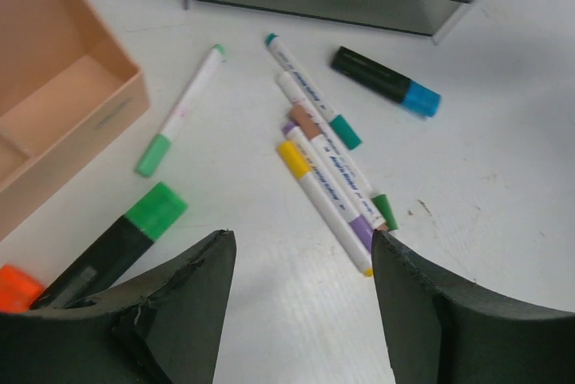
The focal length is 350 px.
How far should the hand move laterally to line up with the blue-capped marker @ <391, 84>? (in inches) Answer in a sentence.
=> That's 3.0 inches right.
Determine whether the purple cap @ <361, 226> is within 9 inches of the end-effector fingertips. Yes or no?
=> Yes
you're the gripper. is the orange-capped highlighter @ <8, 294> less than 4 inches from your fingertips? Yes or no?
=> No
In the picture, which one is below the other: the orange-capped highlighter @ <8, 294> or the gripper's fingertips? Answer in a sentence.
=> In the picture, the orange-capped highlighter @ <8, 294> is below the gripper's fingertips.
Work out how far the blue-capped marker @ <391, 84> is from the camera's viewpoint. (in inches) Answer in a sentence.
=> It's about 12.0 inches away.
